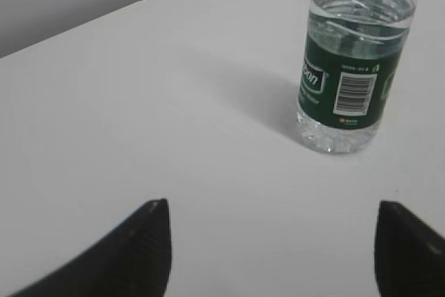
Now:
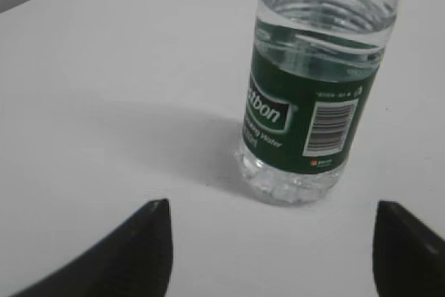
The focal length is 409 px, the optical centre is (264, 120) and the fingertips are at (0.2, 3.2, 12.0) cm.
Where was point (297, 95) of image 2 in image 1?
[329, 66]
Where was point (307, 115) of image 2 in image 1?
[335, 82]
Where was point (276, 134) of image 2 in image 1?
[315, 94]
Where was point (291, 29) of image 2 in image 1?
[331, 19]
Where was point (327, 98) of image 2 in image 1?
[350, 70]
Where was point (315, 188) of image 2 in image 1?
[348, 142]
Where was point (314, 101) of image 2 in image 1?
[340, 71]
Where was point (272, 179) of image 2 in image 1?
[315, 130]
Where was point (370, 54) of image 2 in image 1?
[391, 40]
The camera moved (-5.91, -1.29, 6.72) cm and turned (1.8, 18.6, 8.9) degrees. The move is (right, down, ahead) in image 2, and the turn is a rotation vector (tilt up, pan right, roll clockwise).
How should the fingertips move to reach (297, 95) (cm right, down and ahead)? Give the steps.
In image 1: (329, 66)
Lens distortion: small
Without the rotation = (329, 66) rotated by (-1.8, -18.6, -8.9) degrees = (187, 80)
Disparity in x = 187 - 297 = -110 px
Pixels from centre = 187 - 264 = -77 px
Depth = (focal length · move right - pixels from centre · move ahead) / disparity = (409 · (-5.91) - (-77) · 6.72) / (-110) = (-2417.19 - (-517.44)) / (-110) = -1899.75 / (-110) = 17.3 cm
Right of the camera = (x - centre x) · depth / focal length = (297 - 264) · 17.3 / 409 = 1.4 cm
Down from the camera = (y - centre y) · depth / focal length = (95 - 120) · 17.3 / 409 = -1.1 cm
From the fingertips = (right, down, depth) - fingertips = (1.4, -1.1, 17.3) - (0.2, 3.2, 12.0) = (1.2, -4.3, 5.3) cm
Would closing now pinch that exact spot? no
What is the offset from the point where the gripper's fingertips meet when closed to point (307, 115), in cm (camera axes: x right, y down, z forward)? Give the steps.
In image 1: (335, 82)
Lens distortion: small
Without the rotation = (335, 82) rotated by (-1.8, -18.6, -8.9) degrees = (196, 95)
Disparity in x = 196 - 307 = -111 px
Pixels from centre = 196 - 264 = -68 px
Depth = (focal length · move right - pixels from centre · move ahead) / disparity = (409 · (-5.91) - (-68) · 6.72) / (-111) = (-2417.19 - (-456.96)) / (-111) = -1960.23 / (-111) = 17.7 cm
Right of the camera = (x - centre x) · depth / focal length = (307 - 264) · 17.7 / 409 = 1.9 cm
Down from the camera = (y - centre y) · depth / focal length = (115 - 120) · 17.7 / 409 = -0.2 cm
From the fingertips = (right, down, depth) - fingertips = (1.9, -0.2, 17.7) - (0.2, 3.2, 12.0) = (1.7, -3.4, 5.7) cm
Would closing now pinch that exact spot? no
